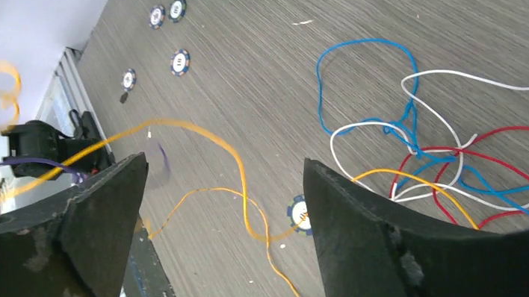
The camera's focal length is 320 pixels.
Counting the poker chip at pixel (297, 208) and the blue-rimmed chip at pixel (156, 17), how many lie further left in the image than the blue-rimmed chip at pixel (156, 17): one or none?
=> none
With only the camera's flash lighting them and equally reflective surfaces, which should I tell someone will look brighter, the blue-rimmed chip at pixel (156, 17) or the poker chip at pixel (297, 208)?
=> the poker chip
To drag the blue-rimmed chip at pixel (156, 17) toward the centre of the photo, which way should it be pulled, left or right?
=> right
If objects were handed over in order from the top of the image to the bottom, which of the blue-rimmed chip at pixel (156, 17) or the poker chip at pixel (297, 208) would be handed over last?
=> the poker chip
If both were the same real size, which would look bigger in the photo: the poker chip at pixel (297, 208) or the blue-rimmed chip at pixel (156, 17)?
=> the poker chip
